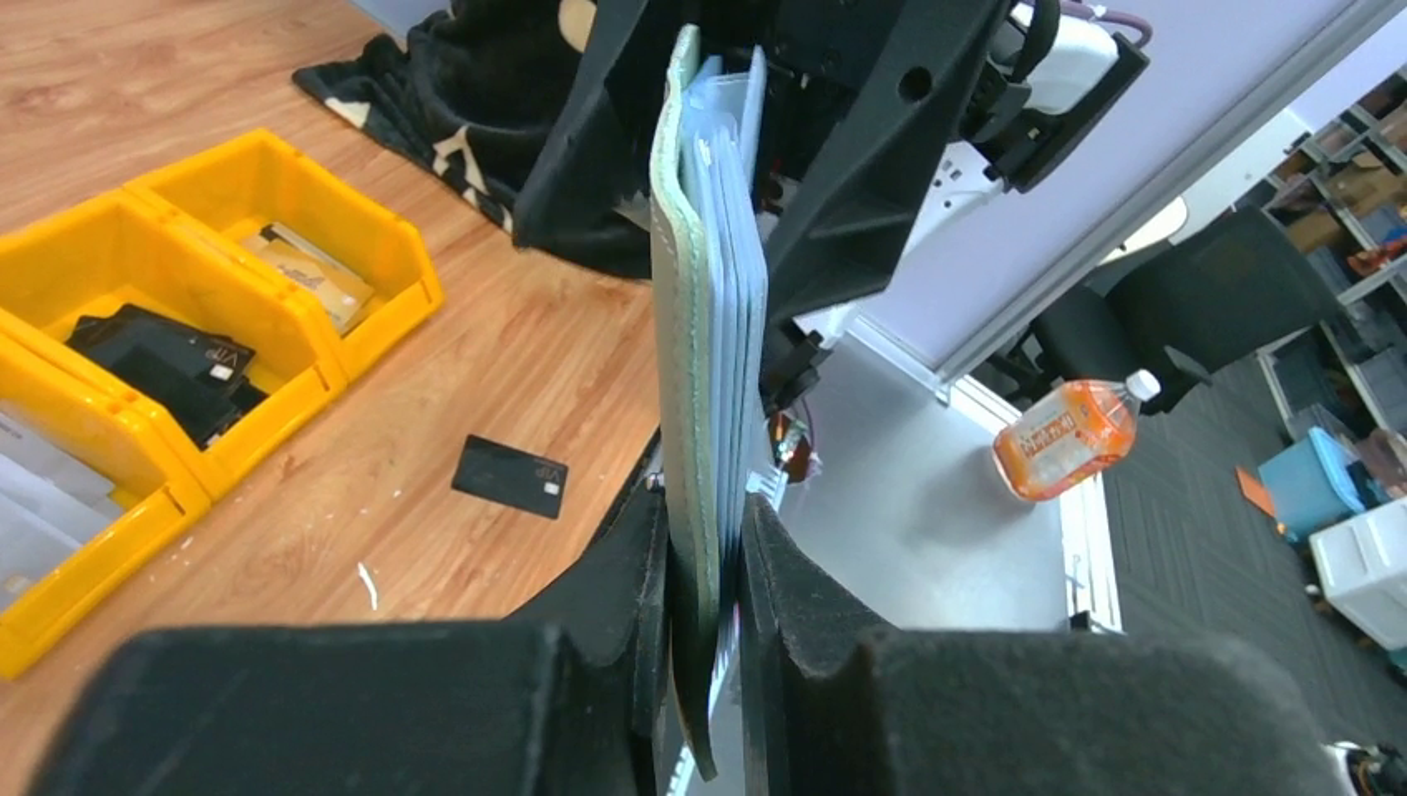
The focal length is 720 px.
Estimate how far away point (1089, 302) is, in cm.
254.9
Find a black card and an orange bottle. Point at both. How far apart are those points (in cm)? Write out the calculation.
Black card: pixel (505, 476), depth ≈ 56.7 cm
Orange bottle: pixel (1072, 435), depth ≈ 82.3 cm
Offset across the image ≈ 57.9 cm
Depth offset = 82.3 − 56.7 = 25.6 cm
Straight-line distance = √(offset across the image² + depth offset²) = √(57.9² + 25.6²) = 63.3 cm
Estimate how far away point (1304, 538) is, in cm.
336.1
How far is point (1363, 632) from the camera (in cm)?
306.7
